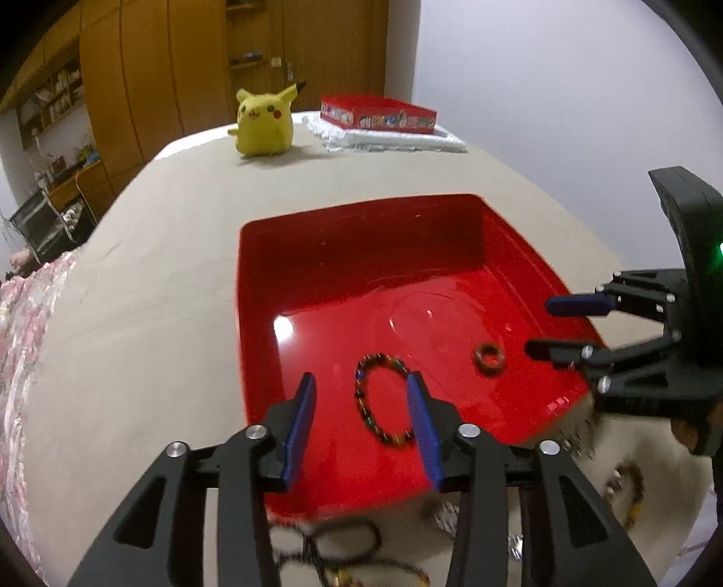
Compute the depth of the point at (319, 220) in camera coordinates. ~0.242 m
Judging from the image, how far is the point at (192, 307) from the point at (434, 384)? ~0.239 m
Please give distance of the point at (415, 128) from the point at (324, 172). ~0.323 m
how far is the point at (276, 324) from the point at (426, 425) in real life ~0.180 m
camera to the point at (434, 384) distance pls ~0.207 m
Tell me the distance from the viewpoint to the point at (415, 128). ~0.579 m
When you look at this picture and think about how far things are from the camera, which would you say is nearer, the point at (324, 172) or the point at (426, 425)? the point at (426, 425)
